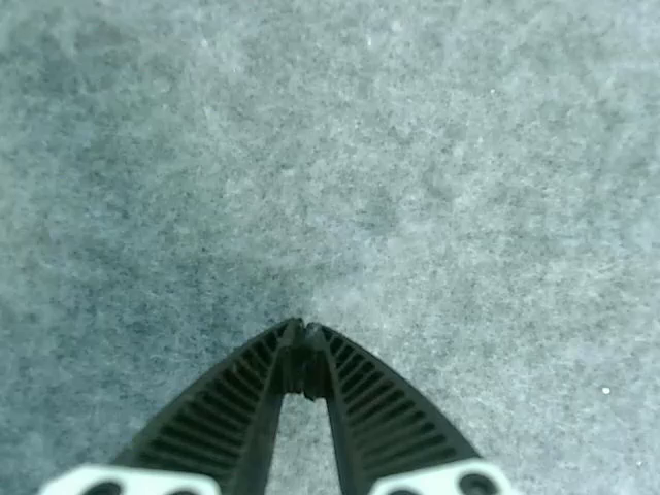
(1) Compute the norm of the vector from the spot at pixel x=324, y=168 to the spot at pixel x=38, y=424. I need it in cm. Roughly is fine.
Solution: Roughly 11 cm.
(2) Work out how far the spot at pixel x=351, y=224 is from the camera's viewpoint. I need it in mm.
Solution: Roughly 146 mm.
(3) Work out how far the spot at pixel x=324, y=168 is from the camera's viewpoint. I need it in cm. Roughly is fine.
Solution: Roughly 15 cm.
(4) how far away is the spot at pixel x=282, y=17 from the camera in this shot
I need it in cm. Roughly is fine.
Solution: Roughly 16 cm.
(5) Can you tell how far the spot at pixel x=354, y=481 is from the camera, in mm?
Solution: Roughly 77 mm.
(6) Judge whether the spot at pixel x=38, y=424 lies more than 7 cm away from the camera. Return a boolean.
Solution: True
